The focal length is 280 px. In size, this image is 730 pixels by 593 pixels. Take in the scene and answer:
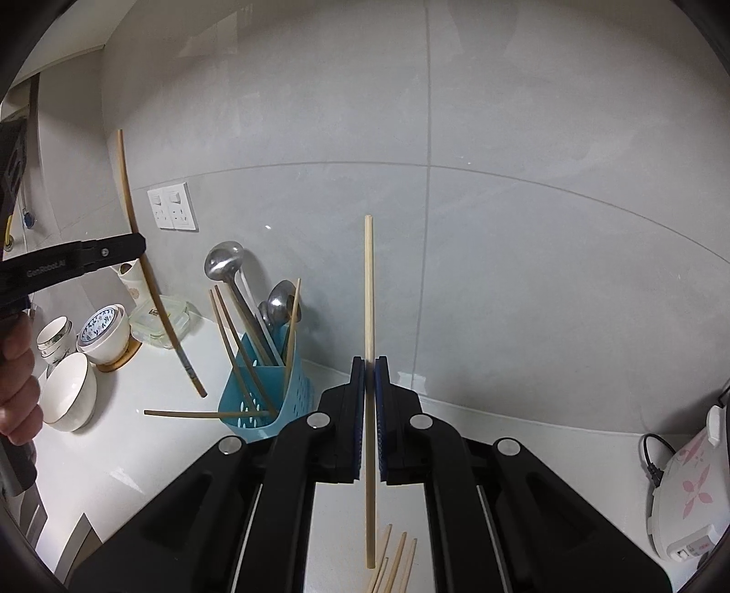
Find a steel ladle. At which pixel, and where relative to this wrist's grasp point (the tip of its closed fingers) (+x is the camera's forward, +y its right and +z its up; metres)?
(224,262), offset (0.207, -0.197, 0.081)

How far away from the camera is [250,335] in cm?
35.9

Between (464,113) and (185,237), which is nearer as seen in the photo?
(464,113)

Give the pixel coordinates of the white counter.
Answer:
(137, 456)

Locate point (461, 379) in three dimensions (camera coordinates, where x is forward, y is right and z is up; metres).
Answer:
(0.364, 0.125, -0.115)

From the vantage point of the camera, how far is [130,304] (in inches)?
23.31

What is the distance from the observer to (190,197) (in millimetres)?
374

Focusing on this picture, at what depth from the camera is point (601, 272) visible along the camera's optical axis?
0.205 meters

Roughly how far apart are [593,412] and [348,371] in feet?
1.343

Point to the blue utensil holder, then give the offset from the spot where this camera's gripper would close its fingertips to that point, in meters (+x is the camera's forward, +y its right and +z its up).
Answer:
(256, 406), offset (0.192, -0.150, -0.105)

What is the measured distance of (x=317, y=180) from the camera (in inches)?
10.93

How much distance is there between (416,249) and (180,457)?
468 mm

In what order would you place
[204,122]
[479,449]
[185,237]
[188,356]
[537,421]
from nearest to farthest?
[479,449] → [204,122] → [537,421] → [185,237] → [188,356]

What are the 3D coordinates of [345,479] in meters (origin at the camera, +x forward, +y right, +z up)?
(0.065, -0.007, -0.050)

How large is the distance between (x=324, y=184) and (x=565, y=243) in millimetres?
247

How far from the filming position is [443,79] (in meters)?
0.175

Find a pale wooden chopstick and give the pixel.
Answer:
[368, 292]

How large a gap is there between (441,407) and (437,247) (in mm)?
260

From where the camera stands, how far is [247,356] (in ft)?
1.059

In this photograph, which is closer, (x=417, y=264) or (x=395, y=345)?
(x=417, y=264)

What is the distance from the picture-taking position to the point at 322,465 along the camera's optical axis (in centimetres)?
6.5
